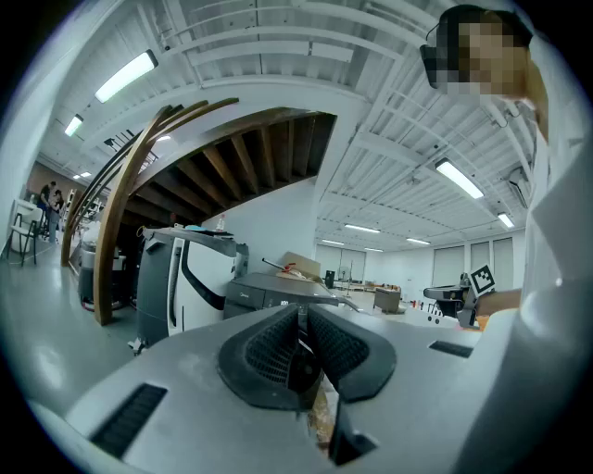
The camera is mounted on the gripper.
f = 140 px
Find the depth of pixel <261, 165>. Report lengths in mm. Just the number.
1588

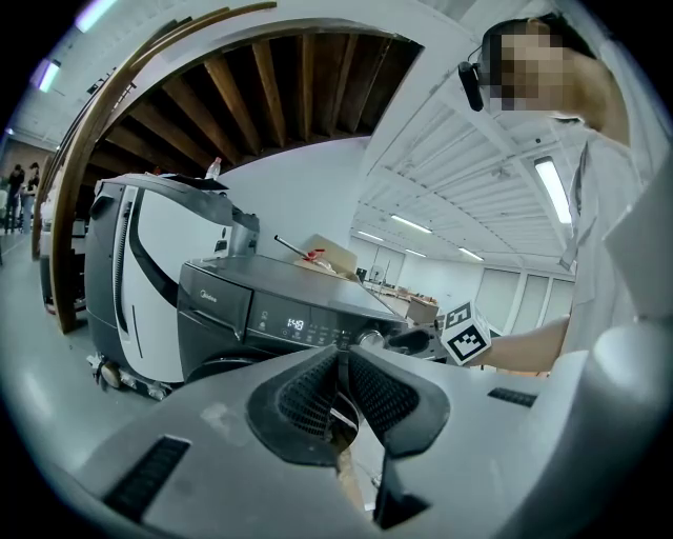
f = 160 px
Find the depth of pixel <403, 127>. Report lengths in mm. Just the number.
1360

